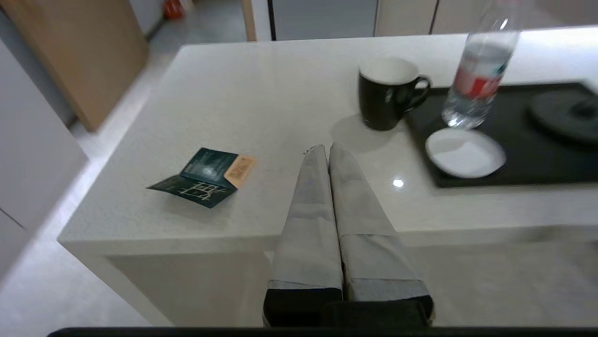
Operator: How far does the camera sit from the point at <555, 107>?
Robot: About 19.8 in from the camera.
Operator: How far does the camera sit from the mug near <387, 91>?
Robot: About 17.6 in from the camera.
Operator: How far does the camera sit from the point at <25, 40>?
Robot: About 61.7 in from the camera.
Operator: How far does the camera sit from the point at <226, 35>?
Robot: About 127.6 in from the camera.
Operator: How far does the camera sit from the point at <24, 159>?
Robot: About 55.1 in from the camera.
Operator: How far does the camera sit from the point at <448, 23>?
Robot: About 75.5 in from the camera.
